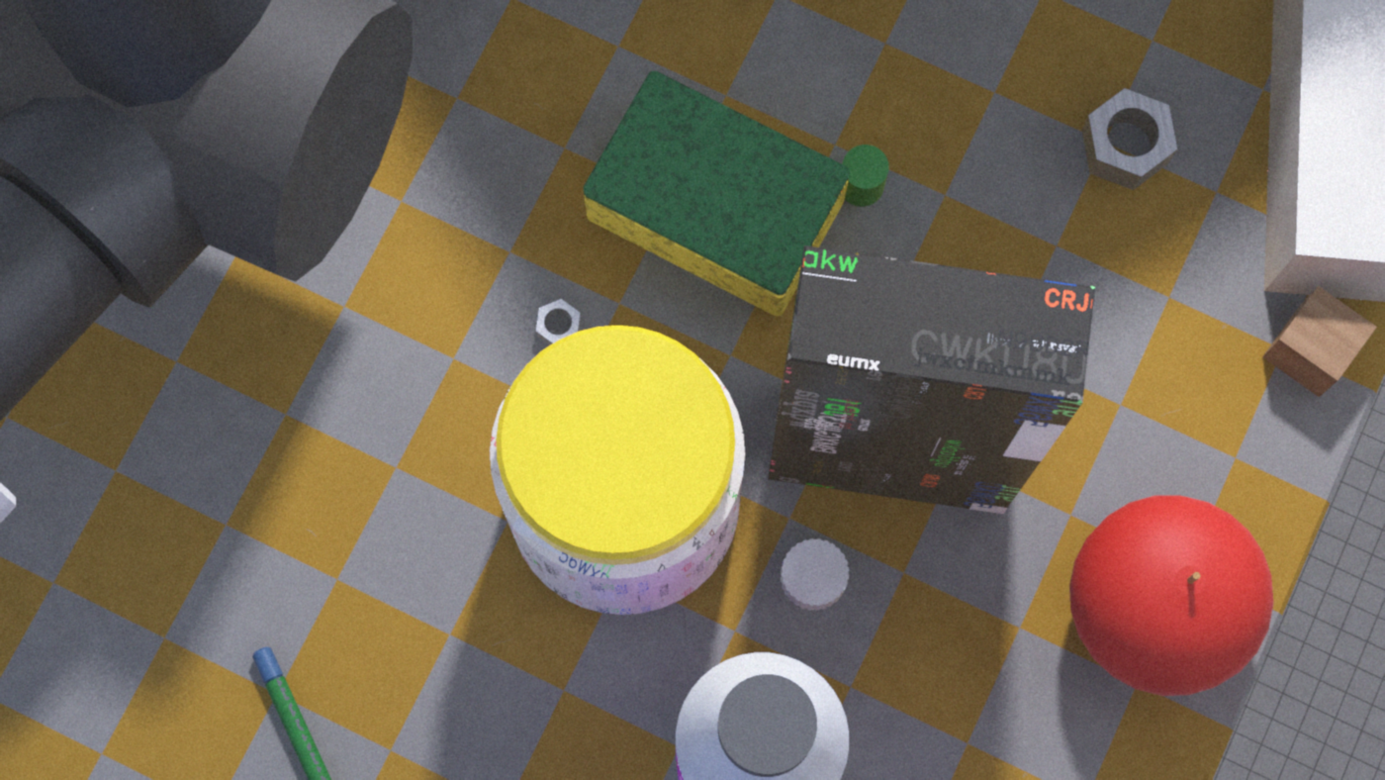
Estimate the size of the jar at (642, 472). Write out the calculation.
True size ≈ 8.7 cm
Opposite edges: (490, 455), (741, 483)
Size in the image = √((741 - 490)² + (483 - 455)²) = 253 px
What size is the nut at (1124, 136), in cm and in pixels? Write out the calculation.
True size ≈ 3.6 cm
Opposite edges: (1085, 122), (1172, 155)
Size in the image = √((1172 - 1085)² + (155 - 122)²) = 93 px
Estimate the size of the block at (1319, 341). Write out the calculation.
True size ≈ 3.5 cm
Opposite edges: (1292, 379), (1346, 305)
Size in the image = √((1346 - 1292)² + (379 - 305)²) = 92 px
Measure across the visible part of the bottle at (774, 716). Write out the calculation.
True size ≈ 5.3 cm
Opposite edges: (679, 716), (845, 716)
Size in the image = 845 - 679 = 166 px
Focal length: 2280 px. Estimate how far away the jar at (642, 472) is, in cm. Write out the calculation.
Distance from the camera = focal length × true size / size in the image = 2280 × 8.7 / 253 = 78.4 cm
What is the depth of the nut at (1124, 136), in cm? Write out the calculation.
Distance from the camera = focal length × true size / size in the image = 2280 × 3.6 / 93 = 88.3 cm
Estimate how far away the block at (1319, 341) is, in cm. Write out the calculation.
Distance from the camera = focal length × true size / size in the image = 2280 × 3.5 / 92 = 86.7 cm
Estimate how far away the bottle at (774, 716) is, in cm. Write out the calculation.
Distance from the camera = focal length × true size / size in the image = 2280 × 5.3 / 166 = 72.8 cm
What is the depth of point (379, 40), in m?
0.77
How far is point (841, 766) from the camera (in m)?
0.73
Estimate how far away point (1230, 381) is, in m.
0.89
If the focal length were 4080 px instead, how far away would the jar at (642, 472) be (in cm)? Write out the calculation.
Distance from the camera = focal length × true size / size in the image = 4080 × 8.7 / 253 = 140.3 cm
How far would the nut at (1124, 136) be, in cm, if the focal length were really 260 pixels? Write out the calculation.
Distance from the camera = focal length × true size / size in the image = 260 × 3.6 / 93 = 10.1 cm
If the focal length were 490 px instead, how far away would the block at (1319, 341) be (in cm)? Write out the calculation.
Distance from the camera = focal length × true size / size in the image = 490 × 3.5 / 92 = 18.6 cm
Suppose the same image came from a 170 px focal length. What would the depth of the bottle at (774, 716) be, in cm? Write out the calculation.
Distance from the camera = focal length × true size / size in the image = 170 × 5.3 / 166 = 5.4 cm
